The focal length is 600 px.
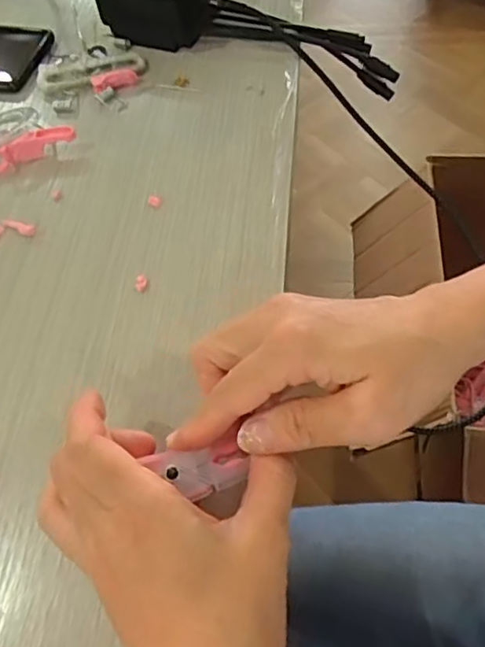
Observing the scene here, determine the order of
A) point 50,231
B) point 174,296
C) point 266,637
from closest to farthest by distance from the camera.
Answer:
point 266,637 → point 174,296 → point 50,231

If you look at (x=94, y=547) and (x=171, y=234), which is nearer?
(x=94, y=547)

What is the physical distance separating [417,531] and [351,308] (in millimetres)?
291

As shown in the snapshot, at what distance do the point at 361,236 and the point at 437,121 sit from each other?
2.096ft

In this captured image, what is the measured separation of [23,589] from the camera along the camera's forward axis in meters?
0.282

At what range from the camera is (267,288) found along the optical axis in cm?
35.6

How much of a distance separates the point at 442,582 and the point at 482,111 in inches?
49.05

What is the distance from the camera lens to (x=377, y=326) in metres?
0.244

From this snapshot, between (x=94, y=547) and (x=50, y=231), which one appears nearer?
(x=94, y=547)

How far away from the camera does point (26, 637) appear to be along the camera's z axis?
272 millimetres

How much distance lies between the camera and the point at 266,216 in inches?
14.69

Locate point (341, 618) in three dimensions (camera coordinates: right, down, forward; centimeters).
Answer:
(7.7, 22.7, 48.8)

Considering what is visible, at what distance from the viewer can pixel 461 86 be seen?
4.798 ft

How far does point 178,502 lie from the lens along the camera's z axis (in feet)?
0.778

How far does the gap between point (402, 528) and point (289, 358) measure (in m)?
0.303

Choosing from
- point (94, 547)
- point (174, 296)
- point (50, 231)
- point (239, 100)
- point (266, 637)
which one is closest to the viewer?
point (266, 637)

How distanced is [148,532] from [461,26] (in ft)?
5.769

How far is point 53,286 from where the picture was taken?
36.4 centimetres

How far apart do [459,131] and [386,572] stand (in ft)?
3.921

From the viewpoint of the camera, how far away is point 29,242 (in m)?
0.384

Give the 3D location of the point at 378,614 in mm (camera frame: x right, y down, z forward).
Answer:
(102, 217, 472)

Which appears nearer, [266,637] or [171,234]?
[266,637]

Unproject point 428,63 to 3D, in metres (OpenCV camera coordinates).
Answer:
(0.485, -0.679, 1.519)
